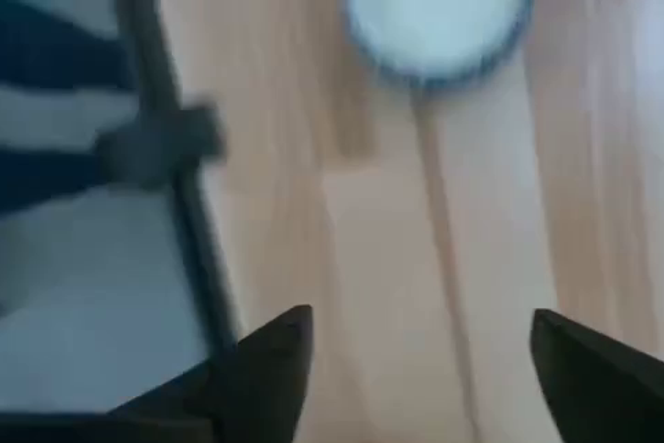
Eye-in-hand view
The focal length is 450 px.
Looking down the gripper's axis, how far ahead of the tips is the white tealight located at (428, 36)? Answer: 5.6 cm.
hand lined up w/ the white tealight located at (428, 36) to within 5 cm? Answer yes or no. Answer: No.
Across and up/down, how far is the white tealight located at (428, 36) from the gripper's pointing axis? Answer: 0.4 cm right; 6.9 cm up.
